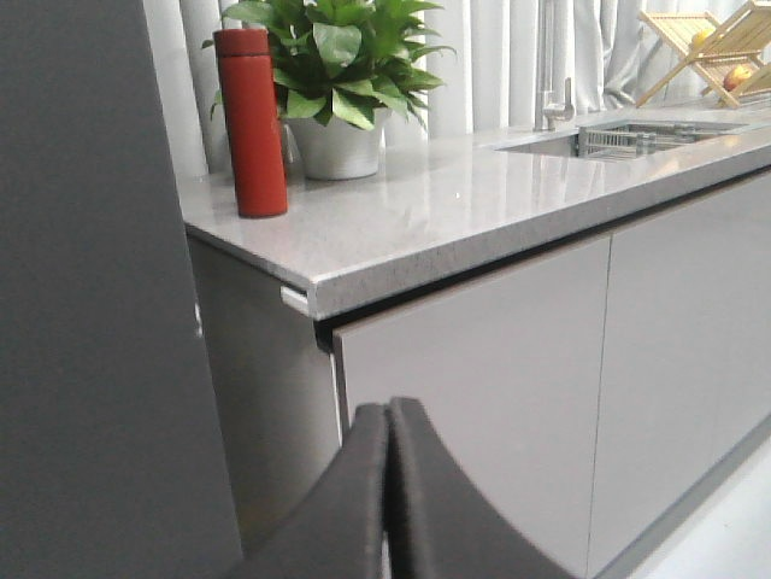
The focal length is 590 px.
- I'm curious how long the red bottle is. (in cm)
- 23.8cm
- How broad is the red bottle? (in cm)
- 6.7cm
- At what distance from the camera does the red bottle appear? (in cm)
- 76.5cm
